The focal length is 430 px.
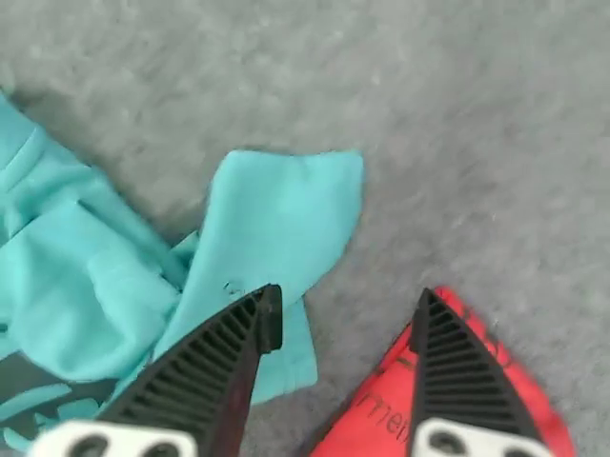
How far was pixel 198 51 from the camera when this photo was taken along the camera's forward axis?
0.726 ft

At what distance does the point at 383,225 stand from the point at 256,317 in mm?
157

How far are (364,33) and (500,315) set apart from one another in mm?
201

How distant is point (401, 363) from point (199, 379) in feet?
0.609

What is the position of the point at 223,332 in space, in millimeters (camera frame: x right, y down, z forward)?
(-23, 26, 108)

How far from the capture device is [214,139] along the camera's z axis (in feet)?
0.752

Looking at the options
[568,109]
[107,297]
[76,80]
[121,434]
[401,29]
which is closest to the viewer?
[121,434]

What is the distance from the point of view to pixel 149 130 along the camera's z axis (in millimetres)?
221

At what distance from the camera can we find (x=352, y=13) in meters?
0.238

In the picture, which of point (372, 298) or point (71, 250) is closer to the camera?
point (71, 250)

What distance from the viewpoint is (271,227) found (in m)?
0.234

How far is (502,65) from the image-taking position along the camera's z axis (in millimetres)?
266

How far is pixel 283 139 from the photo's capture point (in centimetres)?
23.8

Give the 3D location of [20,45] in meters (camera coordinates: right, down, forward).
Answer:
(-0.138, -0.087, 0.201)

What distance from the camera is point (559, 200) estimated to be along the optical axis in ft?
0.953

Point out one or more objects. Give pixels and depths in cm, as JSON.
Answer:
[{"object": "red shirt", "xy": [376, 414], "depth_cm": 25.0}]

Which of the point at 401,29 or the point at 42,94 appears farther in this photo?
the point at 401,29

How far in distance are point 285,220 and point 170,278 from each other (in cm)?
6.7
